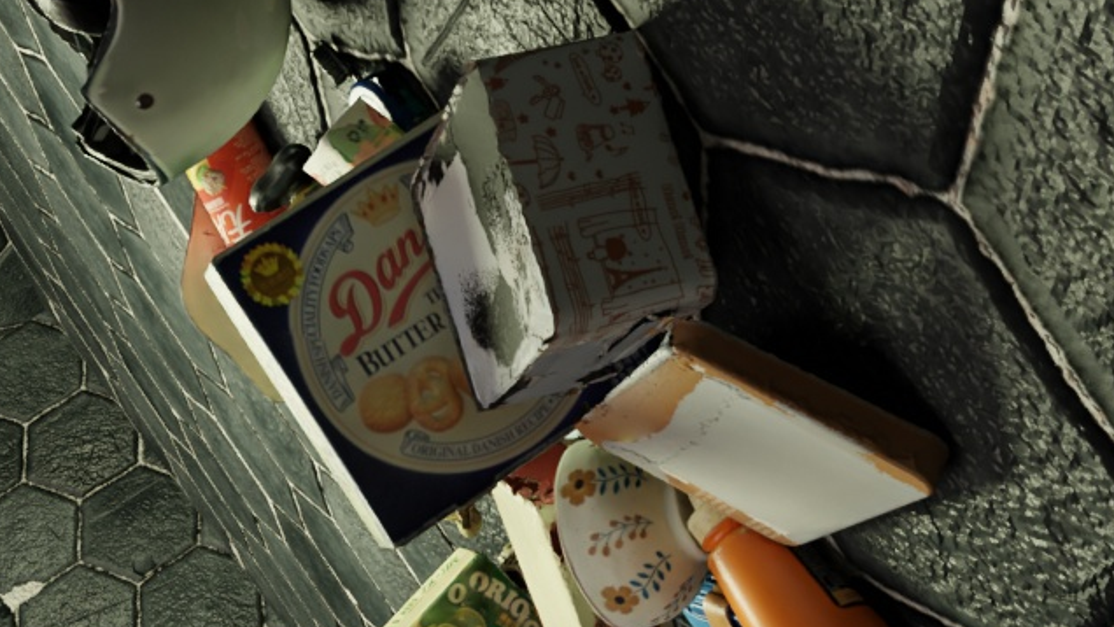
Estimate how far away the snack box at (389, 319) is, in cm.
85.6
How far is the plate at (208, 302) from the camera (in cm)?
137.9
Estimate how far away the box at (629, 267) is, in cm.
74.2
